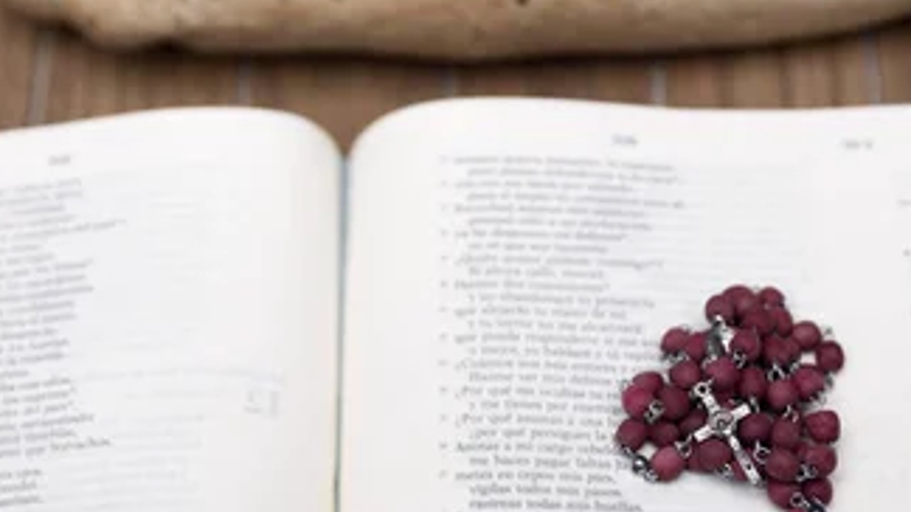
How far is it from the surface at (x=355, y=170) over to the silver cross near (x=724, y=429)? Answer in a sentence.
The distance of the surface at (x=355, y=170) from the silver cross near (x=724, y=429) is about 9.5 cm.
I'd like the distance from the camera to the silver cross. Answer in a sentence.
The silver cross is at a depth of 48.6 cm.
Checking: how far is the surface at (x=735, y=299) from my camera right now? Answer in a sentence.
The photo places the surface at (x=735, y=299) at a depth of 49.7 cm.
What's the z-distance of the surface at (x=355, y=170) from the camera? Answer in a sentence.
The depth of the surface at (x=355, y=170) is 51.9 cm.
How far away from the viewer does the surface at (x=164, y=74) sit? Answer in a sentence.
From the viewpoint of this photo, the surface at (x=164, y=74) is 55.4 cm away.
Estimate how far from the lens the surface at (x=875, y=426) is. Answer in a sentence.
The distance between the lens and the surface at (x=875, y=426) is 48.8 cm.
